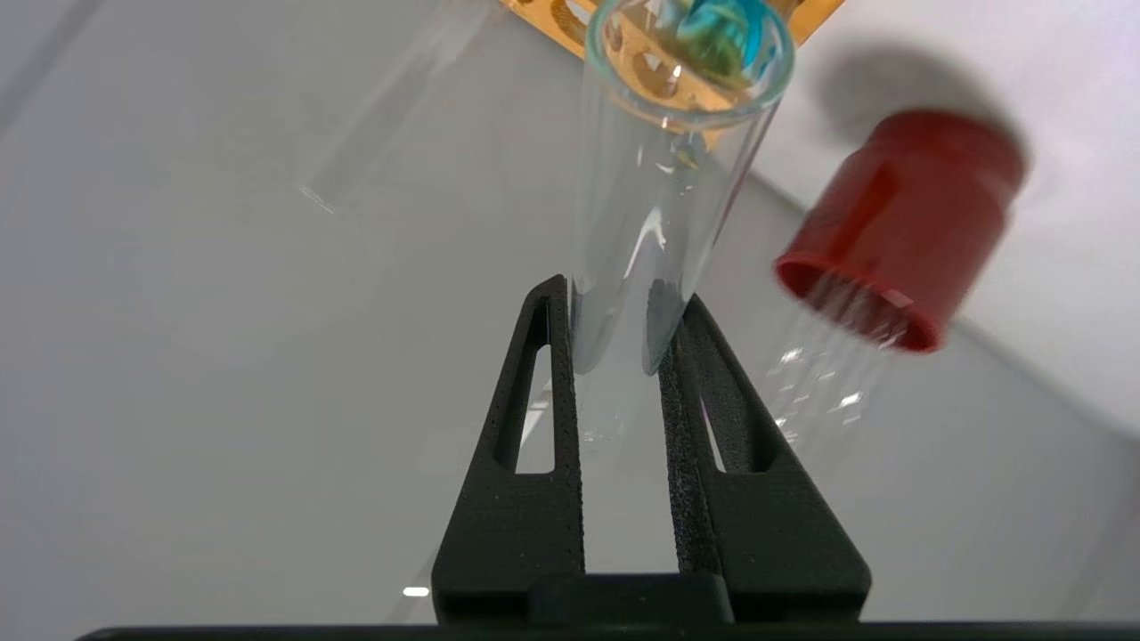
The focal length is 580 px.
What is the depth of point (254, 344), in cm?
39.3
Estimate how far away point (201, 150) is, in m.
0.389
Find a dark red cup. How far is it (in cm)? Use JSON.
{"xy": [900, 222], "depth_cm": 24.1}
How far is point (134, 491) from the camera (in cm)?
38.7
